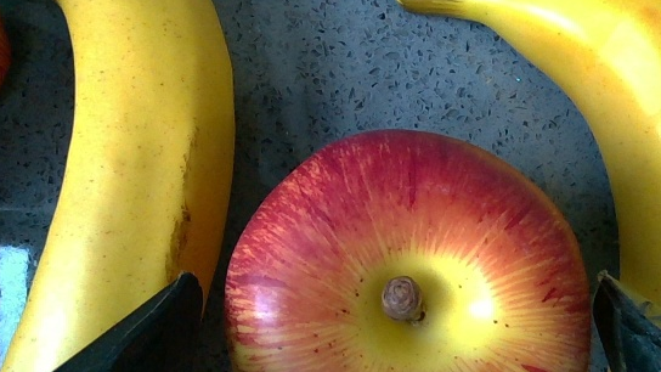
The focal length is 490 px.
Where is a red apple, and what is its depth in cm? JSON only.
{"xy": [408, 299], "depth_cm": 8.0}
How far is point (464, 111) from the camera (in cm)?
15.0
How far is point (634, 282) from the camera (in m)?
0.125
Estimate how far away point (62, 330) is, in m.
0.100
